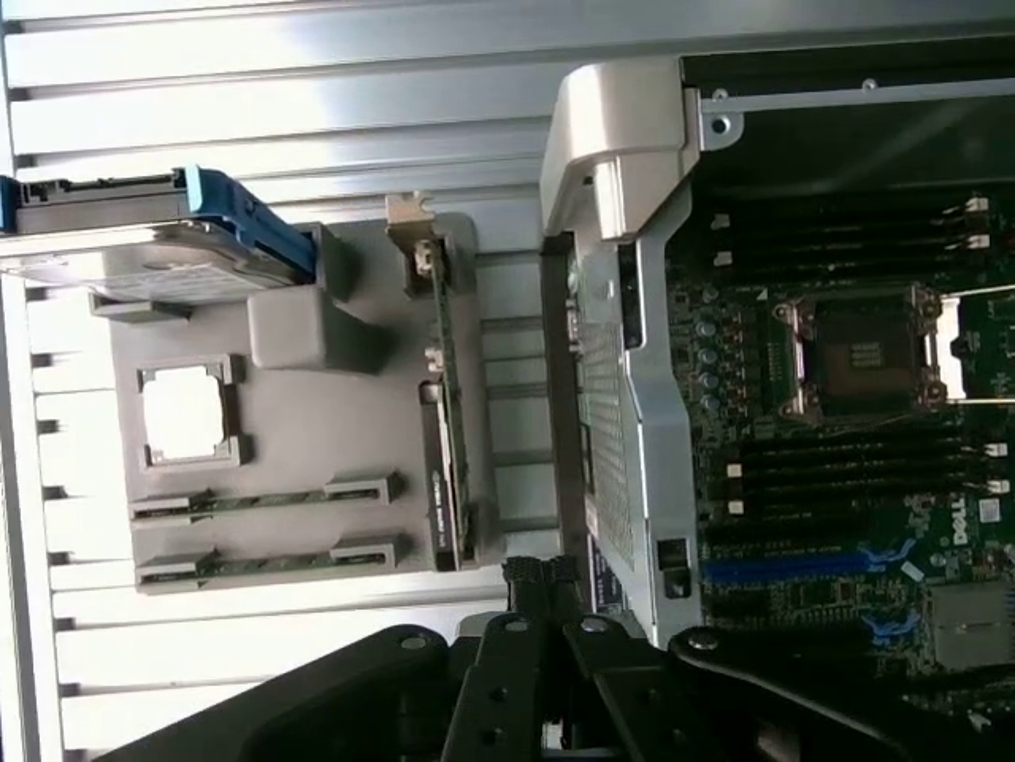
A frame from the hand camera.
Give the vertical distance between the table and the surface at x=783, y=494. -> 1.5 cm
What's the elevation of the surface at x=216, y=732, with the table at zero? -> 29.4 cm
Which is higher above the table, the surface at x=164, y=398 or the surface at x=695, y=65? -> the surface at x=695, y=65
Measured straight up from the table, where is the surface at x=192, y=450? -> 2.1 cm
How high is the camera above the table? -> 37.0 cm
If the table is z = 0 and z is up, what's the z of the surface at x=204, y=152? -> 0.0 cm
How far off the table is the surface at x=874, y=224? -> 1.5 cm
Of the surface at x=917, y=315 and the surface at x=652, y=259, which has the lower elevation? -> the surface at x=917, y=315
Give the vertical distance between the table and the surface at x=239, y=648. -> 0.0 cm
